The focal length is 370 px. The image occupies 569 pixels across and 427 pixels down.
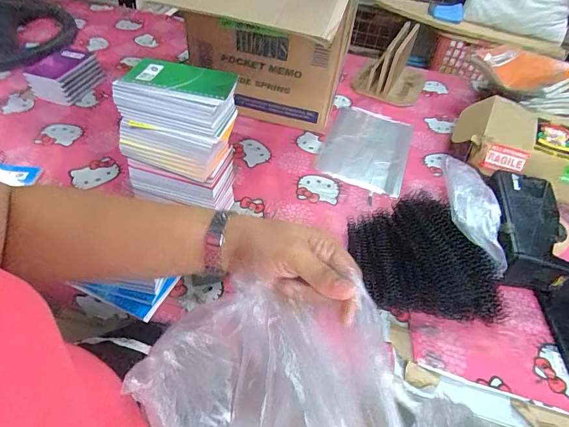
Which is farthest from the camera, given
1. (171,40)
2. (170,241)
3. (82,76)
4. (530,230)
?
(171,40)

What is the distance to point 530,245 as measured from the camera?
54.9 centimetres

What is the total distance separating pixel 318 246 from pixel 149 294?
0.29 metres

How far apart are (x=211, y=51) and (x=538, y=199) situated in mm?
648

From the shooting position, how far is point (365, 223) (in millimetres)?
607

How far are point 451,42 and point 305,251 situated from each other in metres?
1.65

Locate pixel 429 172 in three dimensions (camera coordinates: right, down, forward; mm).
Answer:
(294, -84, 760)

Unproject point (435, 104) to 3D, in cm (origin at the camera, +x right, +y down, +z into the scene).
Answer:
(39.4, -28.6, 97.6)

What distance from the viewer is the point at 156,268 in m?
0.33

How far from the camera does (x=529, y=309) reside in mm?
549

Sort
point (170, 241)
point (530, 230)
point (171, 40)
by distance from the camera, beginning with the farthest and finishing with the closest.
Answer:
1. point (171, 40)
2. point (530, 230)
3. point (170, 241)

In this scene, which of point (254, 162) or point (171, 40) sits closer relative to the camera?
point (254, 162)

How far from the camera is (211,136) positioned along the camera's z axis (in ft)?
1.55

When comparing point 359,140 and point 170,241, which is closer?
point 170,241

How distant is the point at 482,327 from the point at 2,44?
1150 mm

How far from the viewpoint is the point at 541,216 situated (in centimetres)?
58.7

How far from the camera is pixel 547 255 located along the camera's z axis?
536 millimetres

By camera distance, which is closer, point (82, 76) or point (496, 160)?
point (496, 160)

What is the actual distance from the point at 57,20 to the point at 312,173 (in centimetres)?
88.5

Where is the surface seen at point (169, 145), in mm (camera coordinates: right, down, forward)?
(-156, -92, 498)

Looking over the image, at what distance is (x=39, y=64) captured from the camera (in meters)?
0.81

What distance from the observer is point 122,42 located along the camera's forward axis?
102.1cm

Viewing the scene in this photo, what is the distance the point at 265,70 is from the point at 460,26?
4.082 feet
